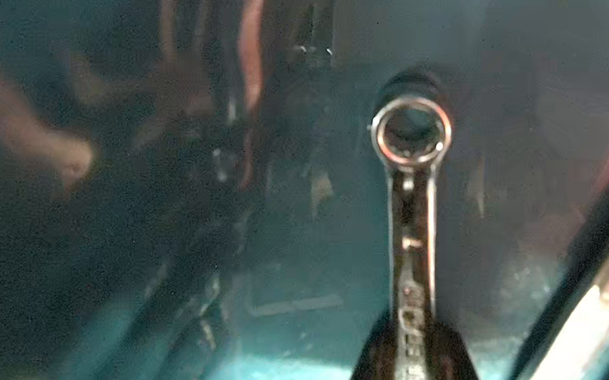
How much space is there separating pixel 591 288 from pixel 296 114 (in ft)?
0.211

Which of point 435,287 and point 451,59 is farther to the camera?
point 435,287

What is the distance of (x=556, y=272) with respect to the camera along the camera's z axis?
0.085 m

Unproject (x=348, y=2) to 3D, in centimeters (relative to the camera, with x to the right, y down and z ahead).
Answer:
(0.7, -2.7, 6.7)

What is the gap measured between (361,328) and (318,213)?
27mm

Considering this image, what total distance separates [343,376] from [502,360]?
0.035 metres

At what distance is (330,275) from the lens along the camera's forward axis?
0.097 meters

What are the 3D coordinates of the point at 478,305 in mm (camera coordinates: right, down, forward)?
(36, 22, 93)

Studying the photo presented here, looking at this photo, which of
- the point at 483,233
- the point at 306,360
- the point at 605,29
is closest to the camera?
the point at 605,29

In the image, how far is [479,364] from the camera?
0.323 feet

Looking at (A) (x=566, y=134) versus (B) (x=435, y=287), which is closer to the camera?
(A) (x=566, y=134)

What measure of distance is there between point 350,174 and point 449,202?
0.019 metres

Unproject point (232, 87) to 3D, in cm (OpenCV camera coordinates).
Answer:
(-1.2, -1.7, 8.1)

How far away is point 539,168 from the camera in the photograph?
7.5 cm

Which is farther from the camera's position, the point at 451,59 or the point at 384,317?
the point at 384,317

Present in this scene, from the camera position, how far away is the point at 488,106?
71 mm

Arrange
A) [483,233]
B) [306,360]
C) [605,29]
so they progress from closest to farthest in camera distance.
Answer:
1. [605,29]
2. [483,233]
3. [306,360]

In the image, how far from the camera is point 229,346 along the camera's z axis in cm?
11.3

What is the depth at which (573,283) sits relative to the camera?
3.37 inches

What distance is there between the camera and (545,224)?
0.081m

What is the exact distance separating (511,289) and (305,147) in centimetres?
4.9

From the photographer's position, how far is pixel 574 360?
9.1 cm

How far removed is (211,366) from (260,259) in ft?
0.102
